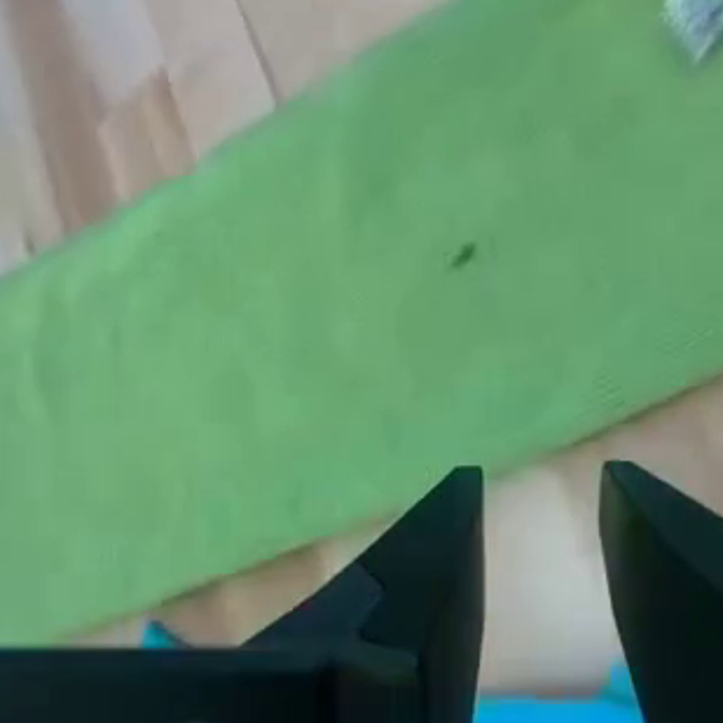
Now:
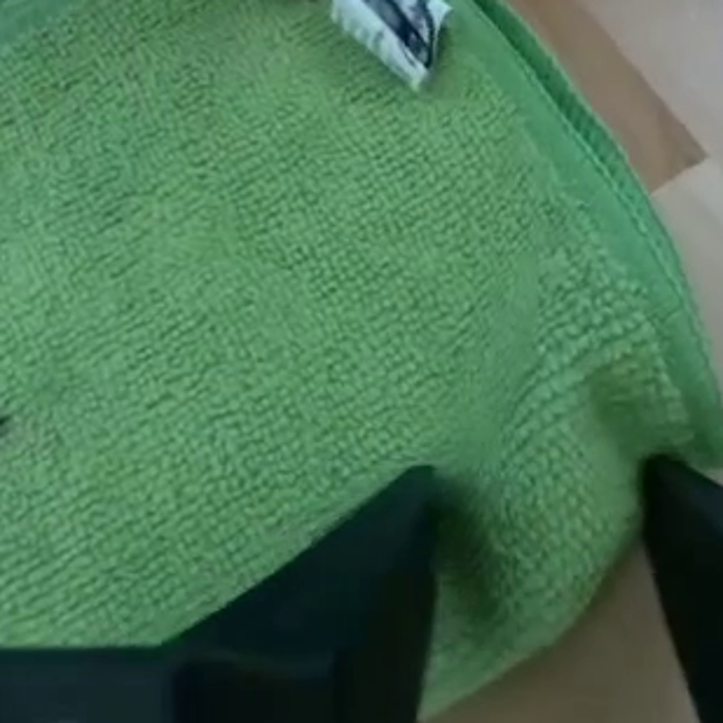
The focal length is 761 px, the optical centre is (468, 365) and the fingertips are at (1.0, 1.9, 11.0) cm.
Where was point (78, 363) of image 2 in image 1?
[518, 218]
